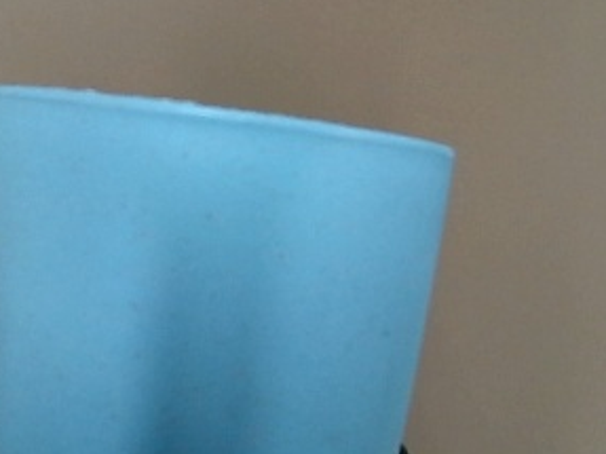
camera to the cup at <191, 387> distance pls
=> Approximately 0.101 m.
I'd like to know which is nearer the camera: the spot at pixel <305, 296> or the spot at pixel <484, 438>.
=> The spot at pixel <305, 296>.
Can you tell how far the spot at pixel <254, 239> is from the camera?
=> Approximately 0.099 m.
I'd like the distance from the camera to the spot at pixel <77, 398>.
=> Approximately 0.101 m.
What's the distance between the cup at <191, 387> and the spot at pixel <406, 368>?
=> Approximately 0.035 m.
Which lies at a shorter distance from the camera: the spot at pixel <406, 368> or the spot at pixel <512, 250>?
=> The spot at pixel <406, 368>.
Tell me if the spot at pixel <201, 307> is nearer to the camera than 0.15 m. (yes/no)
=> Yes.
